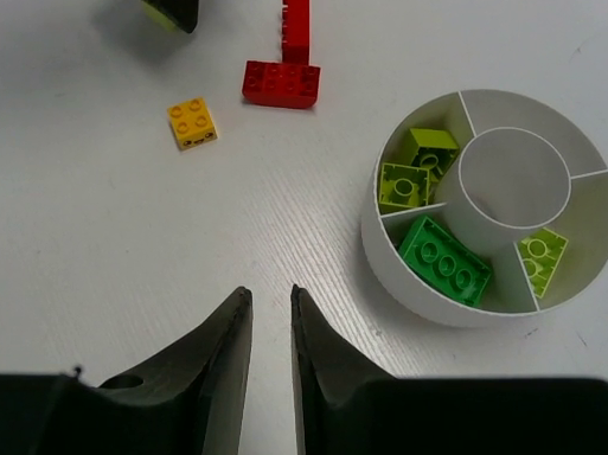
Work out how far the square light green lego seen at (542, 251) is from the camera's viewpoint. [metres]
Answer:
Along the camera's viewing axis, the square light green lego seen at (542, 251) is 0.317 metres out.
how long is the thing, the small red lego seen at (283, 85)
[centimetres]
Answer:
End to end, the small red lego seen at (283, 85) spans about 6.2 centimetres.
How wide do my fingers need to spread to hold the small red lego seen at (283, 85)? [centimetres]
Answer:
To fit around the small red lego seen at (283, 85), the fingers should spread 3.6 centimetres.
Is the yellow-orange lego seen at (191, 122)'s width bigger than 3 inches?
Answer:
no
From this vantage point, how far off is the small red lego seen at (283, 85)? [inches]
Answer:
Relative to the camera, the small red lego seen at (283, 85) sits at a depth of 15.3 inches.
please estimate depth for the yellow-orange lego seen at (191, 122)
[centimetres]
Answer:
Seen from the camera, the yellow-orange lego seen at (191, 122) lies at a depth of 37.9 centimetres.
